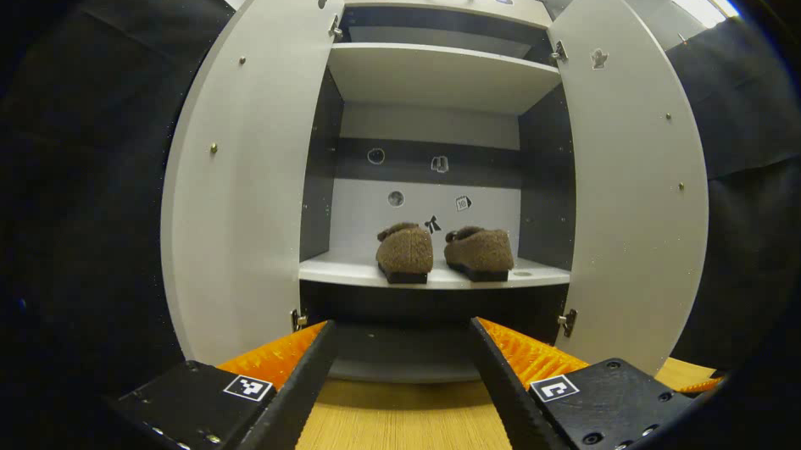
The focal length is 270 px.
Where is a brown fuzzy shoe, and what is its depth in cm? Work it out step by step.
Location: (403, 253)
Edges: (376, 253), (432, 253)
Apparent size = 432 - 376 = 56 px
Real size ≈ 8.2 cm
Distance from the camera = focal length · real size / apparent size = 270 · 8.2 / 56 = 39.5 cm
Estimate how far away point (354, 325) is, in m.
0.645
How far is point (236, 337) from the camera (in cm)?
21.6
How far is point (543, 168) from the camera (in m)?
0.561
